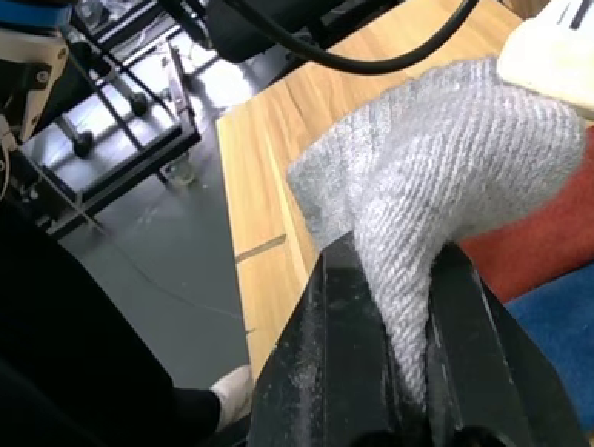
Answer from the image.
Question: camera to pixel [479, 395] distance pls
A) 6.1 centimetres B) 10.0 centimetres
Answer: A

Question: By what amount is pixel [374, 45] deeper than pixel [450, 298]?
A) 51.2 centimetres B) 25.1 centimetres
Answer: A

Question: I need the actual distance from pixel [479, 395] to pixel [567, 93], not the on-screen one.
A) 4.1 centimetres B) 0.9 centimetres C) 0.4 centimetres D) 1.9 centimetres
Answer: A

